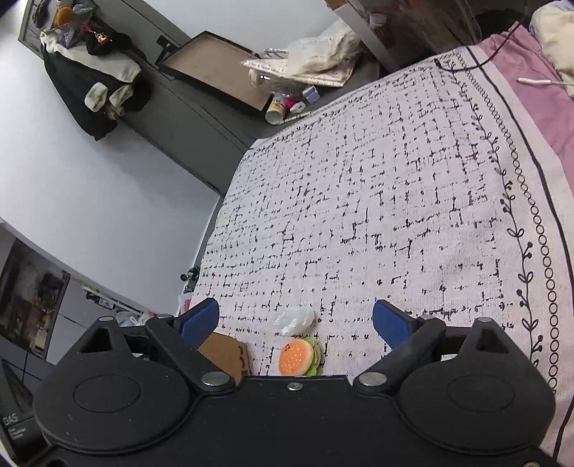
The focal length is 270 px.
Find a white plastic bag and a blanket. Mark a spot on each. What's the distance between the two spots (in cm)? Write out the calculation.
White plastic bag: pixel (291, 322), depth: about 30.2 cm
Blanket: pixel (423, 193), depth: about 29.3 cm
Gap across the image: about 21.8 cm
Depth gap = 30.2 - 29.3 = 0.9 cm
Distance = sqrt(gap across the image^2 + depth gap^2) = sqrt(21.8^2 + 0.9^2) = 21.8 cm
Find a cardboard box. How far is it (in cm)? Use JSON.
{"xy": [224, 351], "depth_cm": 33.8}
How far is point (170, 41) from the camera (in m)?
0.849
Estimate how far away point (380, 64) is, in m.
0.625
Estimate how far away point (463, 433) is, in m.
0.032
